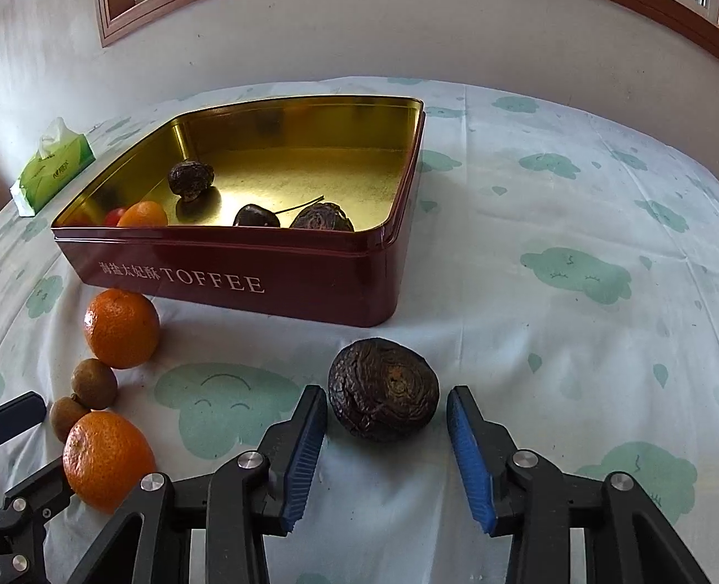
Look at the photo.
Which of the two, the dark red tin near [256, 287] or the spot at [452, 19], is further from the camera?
The spot at [452, 19].
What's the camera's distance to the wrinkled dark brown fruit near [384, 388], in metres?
0.104 m.
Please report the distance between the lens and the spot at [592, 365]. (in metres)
0.126 m.
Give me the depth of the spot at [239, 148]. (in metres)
0.289 m.
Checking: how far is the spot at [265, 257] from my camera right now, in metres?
0.130 m.
